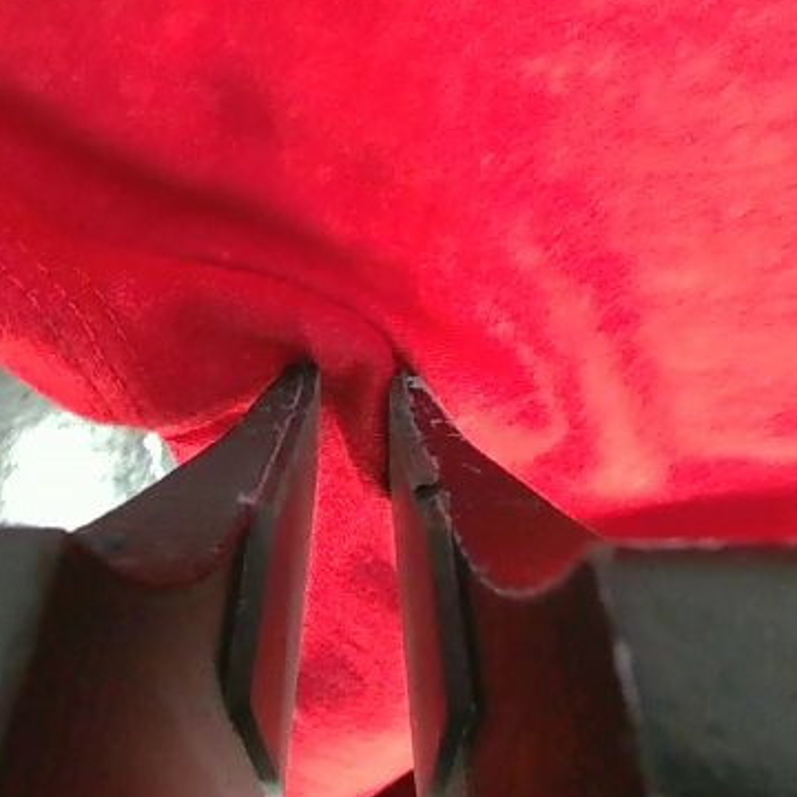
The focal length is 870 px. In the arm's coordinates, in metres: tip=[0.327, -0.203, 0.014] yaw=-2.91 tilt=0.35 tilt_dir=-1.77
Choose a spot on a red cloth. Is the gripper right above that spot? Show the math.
Red cloth: pixel (605, 83)
Going straight down, the gripper lands at: (348, 390)
Offset right in the image ≈ 0.040 m
Offset up in the image ≈ 0.052 m
Image right, in the arm's axes = (cos(yaw), sin(yaw)) = (cos(-2.91), sin(-2.91)) = (-0.973, -0.230)
Image up, in the arm's axes = (-sin(yaw), cos(yaw)) = (0.230, -0.973)
Move = offset right × image right + offset up × image up = 0.040 × (-0.973, -0.230) + 0.052 × (0.230, -0.973) = (-0.027, -0.060) m
New position = tip + move = (0.327, -0.203) + (-0.027, -0.060) = (0.300, -0.263) m
Length of the move = √((-0.027)² + (-0.060)²) = 0.066 m
Lined up (within 0.02 m)? 0.066 ≥ 0.02, so no
